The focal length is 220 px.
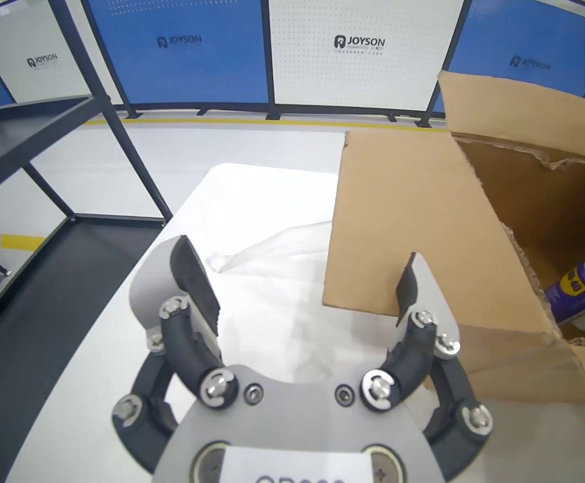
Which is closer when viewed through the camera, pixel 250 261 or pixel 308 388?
pixel 308 388

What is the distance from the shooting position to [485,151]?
23.9cm

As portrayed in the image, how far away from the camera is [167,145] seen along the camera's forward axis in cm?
174.1

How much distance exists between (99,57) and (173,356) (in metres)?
2.695

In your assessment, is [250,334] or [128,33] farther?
[128,33]

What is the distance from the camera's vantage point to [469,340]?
119 mm

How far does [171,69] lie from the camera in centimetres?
173.4

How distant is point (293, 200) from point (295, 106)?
2.041m

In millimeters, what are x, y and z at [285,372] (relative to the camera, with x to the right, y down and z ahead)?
(-13, 141, 233)

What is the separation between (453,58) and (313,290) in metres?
2.465

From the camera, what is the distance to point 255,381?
2.45 inches

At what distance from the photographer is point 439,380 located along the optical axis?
0.253ft

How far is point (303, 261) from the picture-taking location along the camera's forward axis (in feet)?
1.066

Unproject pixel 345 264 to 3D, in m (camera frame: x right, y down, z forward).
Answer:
(0.030, 0.014, 0.137)

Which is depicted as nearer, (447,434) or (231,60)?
(447,434)

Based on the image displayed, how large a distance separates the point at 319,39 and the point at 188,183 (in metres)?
1.541

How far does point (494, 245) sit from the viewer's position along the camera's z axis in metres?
0.132
